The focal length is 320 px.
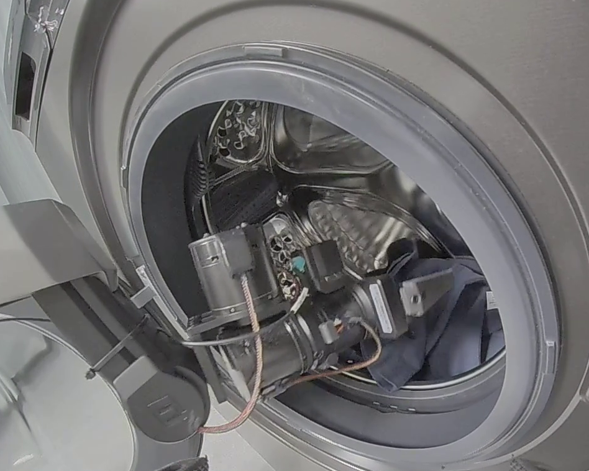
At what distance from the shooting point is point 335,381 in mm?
335

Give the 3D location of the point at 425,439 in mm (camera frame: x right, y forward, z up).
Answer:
(100, 206, -159)

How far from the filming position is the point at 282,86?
12.1cm

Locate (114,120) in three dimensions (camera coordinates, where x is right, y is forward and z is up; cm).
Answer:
(-13.0, 22.1, 8.5)

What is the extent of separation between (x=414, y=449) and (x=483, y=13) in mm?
265

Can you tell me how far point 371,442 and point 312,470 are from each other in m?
0.19

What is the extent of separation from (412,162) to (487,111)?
2.9cm

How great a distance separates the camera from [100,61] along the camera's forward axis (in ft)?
0.64

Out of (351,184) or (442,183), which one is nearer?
(442,183)

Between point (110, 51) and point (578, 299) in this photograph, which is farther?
point (110, 51)

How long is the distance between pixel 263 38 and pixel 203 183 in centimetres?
18.6

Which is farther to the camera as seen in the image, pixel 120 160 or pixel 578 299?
pixel 120 160

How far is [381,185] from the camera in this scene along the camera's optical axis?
1.433ft

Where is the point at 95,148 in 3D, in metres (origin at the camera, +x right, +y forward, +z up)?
(-0.168, 0.259, 0.078)

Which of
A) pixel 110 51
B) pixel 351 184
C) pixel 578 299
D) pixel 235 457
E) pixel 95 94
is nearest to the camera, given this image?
pixel 578 299

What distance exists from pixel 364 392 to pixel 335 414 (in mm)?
40

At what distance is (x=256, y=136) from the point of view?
1.714 ft

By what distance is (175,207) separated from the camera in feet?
0.92

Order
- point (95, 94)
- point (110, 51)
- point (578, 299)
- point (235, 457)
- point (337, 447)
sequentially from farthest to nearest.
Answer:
point (235, 457), point (337, 447), point (95, 94), point (110, 51), point (578, 299)

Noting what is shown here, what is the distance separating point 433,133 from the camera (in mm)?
96

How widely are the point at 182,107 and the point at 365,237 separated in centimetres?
39.3

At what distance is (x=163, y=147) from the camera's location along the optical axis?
0.21 metres

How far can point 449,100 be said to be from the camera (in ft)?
0.30
